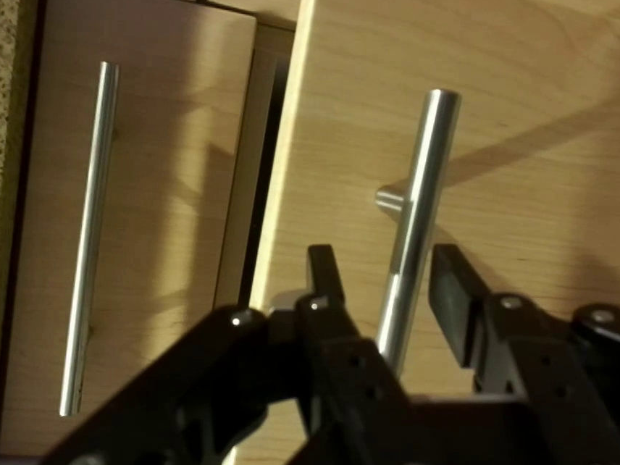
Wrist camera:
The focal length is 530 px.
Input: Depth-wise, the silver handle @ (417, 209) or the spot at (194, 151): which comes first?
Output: silver handle @ (417, 209)
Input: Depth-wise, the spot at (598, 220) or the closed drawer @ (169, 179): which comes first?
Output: spot at (598, 220)
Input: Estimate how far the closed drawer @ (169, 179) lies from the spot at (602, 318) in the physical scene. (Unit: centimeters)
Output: 26.6
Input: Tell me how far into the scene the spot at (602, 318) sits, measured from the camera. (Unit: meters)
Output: 0.121
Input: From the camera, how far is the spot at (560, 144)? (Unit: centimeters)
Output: 21.7
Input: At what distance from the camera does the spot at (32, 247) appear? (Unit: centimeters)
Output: 31.9
